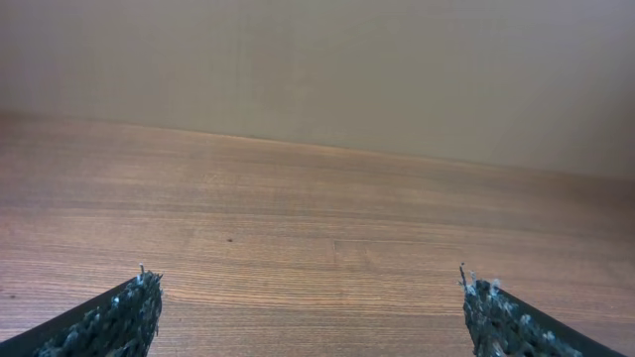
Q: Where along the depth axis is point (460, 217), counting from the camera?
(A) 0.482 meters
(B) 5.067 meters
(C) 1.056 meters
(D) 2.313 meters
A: A
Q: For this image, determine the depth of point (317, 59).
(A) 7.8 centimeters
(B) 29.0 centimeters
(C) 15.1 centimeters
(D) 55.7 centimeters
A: D
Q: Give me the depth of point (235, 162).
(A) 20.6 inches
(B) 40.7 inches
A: A
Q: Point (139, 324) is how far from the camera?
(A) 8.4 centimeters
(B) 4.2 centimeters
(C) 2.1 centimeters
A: A
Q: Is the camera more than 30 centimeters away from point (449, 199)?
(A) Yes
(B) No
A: A
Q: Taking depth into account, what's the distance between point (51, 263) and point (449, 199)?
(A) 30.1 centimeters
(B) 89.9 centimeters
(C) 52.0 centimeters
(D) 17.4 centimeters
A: C
